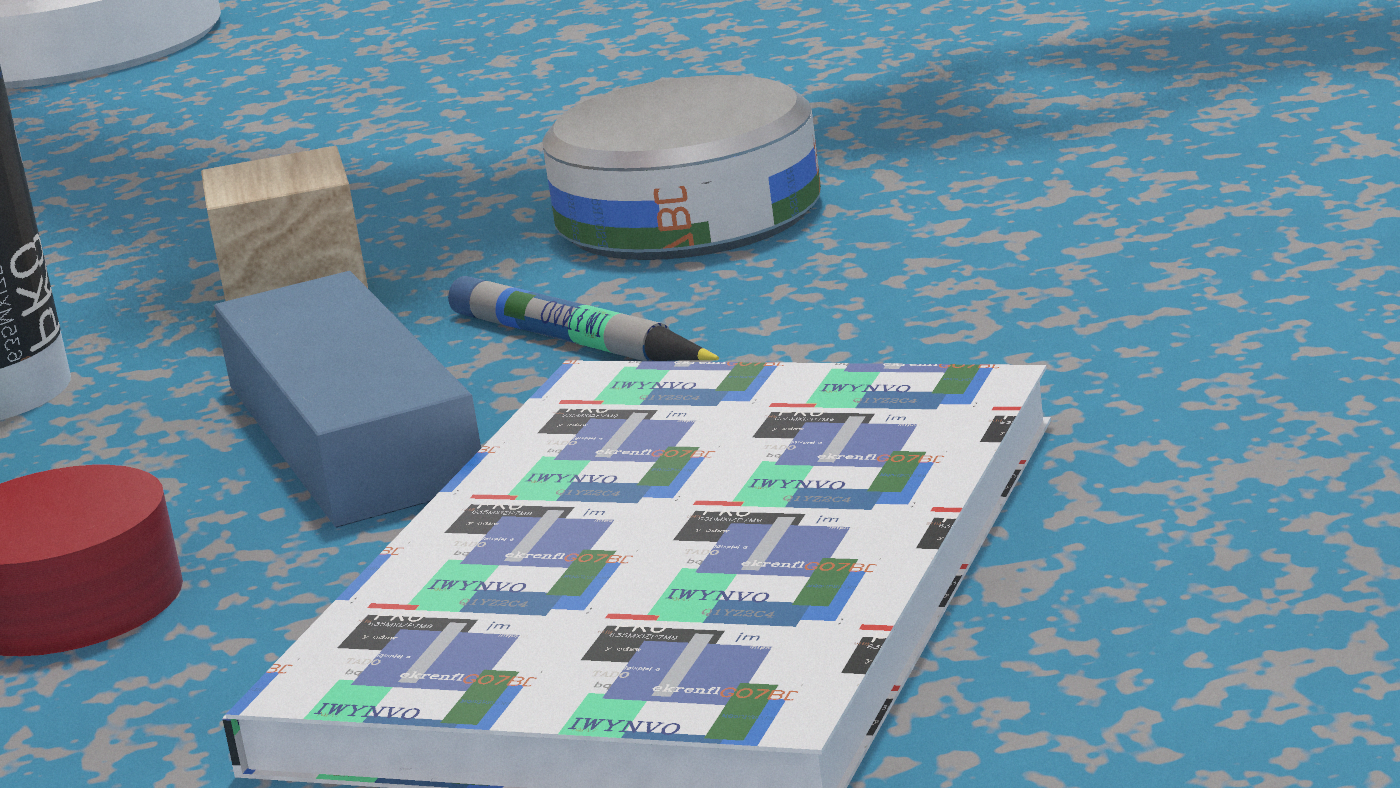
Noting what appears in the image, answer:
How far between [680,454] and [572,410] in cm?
4.6

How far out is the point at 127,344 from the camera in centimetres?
86.6

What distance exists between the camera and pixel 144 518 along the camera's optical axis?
677mm

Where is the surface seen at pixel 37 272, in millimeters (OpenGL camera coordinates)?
(-190, 35, -822)

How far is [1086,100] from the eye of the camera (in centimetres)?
96.9

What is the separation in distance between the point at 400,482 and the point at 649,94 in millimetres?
238

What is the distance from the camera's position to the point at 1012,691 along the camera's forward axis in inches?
23.41

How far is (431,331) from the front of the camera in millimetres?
842

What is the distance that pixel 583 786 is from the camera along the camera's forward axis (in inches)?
22.69

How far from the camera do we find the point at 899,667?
23.82 inches

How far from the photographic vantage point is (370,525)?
71.6 cm

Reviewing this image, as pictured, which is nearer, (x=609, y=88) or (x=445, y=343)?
(x=445, y=343)

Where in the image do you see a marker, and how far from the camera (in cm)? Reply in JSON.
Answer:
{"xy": [572, 322], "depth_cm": 80.9}

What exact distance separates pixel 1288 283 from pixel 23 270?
356mm

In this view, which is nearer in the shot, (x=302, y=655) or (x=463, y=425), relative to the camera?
(x=302, y=655)

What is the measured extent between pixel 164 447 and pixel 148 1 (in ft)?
1.441

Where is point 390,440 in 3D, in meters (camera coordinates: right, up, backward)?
(-0.077, -0.012, -0.715)

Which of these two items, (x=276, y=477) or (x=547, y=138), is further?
(x=547, y=138)
